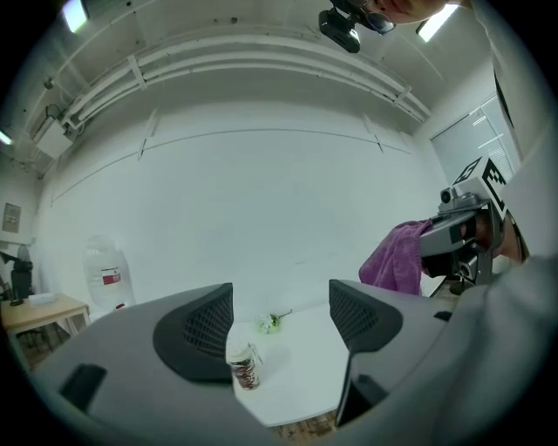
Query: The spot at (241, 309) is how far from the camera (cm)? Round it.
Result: Approximately 70 cm.
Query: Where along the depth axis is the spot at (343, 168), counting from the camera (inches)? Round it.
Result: 42 in.
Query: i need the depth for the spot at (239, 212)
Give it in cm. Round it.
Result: I'd estimate 82 cm.
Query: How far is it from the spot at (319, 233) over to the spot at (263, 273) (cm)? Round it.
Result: roughly 46 cm
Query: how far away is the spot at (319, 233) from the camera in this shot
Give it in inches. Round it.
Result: It's 35 in away.
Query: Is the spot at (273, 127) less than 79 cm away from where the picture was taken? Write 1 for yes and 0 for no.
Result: 0
